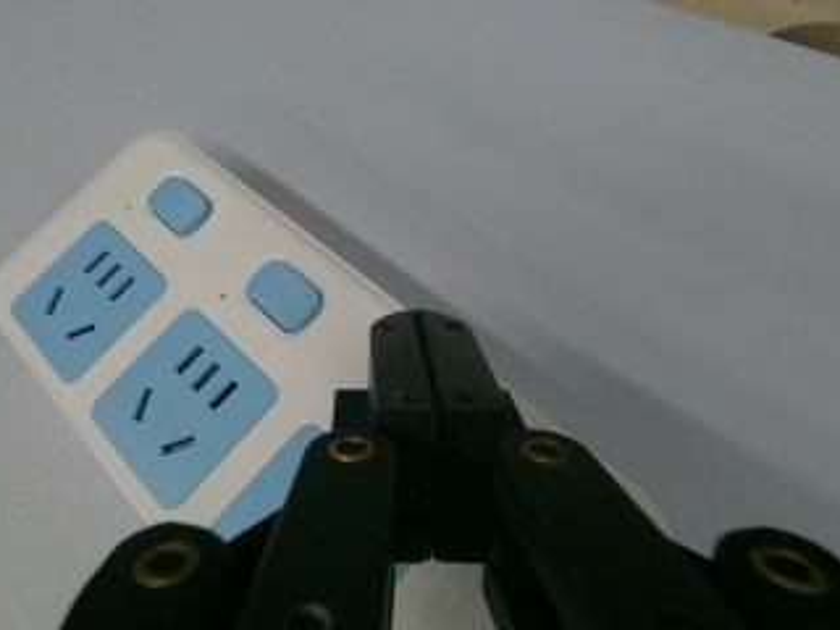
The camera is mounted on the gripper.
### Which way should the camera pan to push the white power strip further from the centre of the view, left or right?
right

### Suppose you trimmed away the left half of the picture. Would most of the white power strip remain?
no

